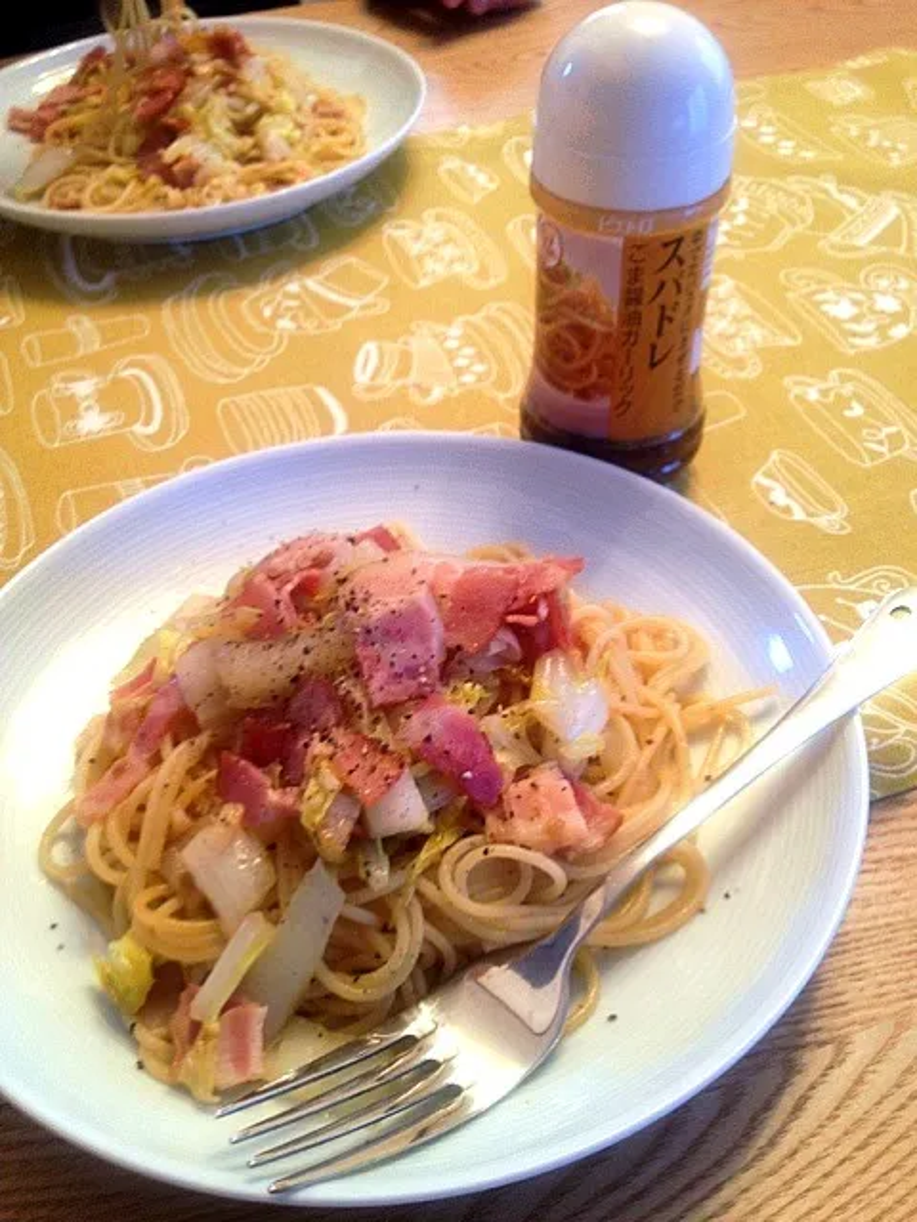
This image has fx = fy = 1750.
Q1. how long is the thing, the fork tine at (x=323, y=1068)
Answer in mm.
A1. 54 millimeters end to end.

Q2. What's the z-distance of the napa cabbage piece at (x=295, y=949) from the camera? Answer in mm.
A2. About 439 millimeters from the camera.

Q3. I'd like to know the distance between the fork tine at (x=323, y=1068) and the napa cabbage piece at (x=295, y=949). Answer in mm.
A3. Roughly 33 millimeters in a straight line.

